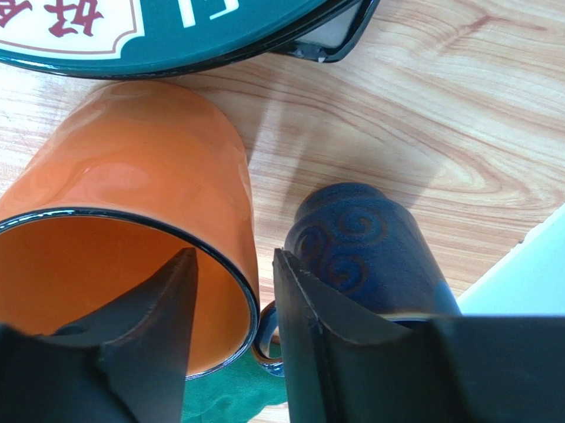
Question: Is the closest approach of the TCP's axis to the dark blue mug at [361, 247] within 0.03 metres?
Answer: no

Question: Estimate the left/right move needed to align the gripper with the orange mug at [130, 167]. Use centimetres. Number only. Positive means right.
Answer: -3

